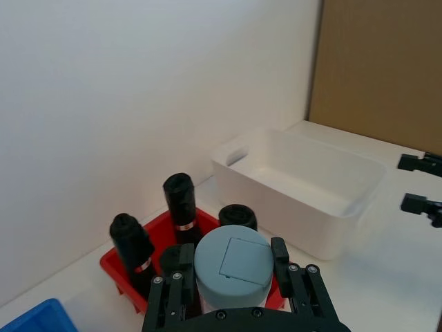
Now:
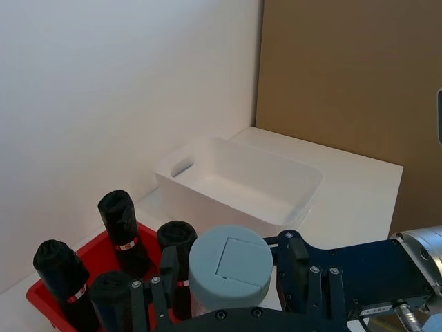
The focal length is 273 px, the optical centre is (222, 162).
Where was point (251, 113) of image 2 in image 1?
[305, 108]
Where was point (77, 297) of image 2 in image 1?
[143, 268]
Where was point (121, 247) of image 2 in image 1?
[181, 228]
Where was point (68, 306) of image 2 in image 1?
[135, 275]
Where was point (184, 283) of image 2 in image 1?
hidden
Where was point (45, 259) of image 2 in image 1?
[119, 229]
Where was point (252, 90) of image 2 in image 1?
[307, 83]
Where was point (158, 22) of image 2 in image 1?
[219, 13]
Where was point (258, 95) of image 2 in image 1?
[314, 87]
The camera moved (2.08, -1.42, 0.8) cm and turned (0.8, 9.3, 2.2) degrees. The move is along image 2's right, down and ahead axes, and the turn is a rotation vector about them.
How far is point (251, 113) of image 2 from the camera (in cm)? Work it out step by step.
Match in image 1: (305, 108)
Lens distortion: small
Corrected for the turn = (305, 108) rotated by (-0.8, -9.3, -2.2) degrees = (256, 112)
Parallax in x = 256 - 251 = 5 px, too small to triangulate
Depth ≈ 97.6 cm
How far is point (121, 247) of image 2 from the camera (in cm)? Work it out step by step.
Match in image 1: (181, 228)
Lens distortion: small
Corrected for the turn = (181, 228) rotated by (-0.8, -9.3, -2.2) degrees = (137, 237)
Parallax in x = 137 - 121 = 16 px
Pixels from centre = 137 - 222 = -85 px
Depth = (focal length · move right - pixels from centre · move ahead) / parallax = (273 · 2.08 - (-85) · 0.8) / 16 = (567.84 - (-68)) / 16 = 635.84 / 16 = 39.7 cm
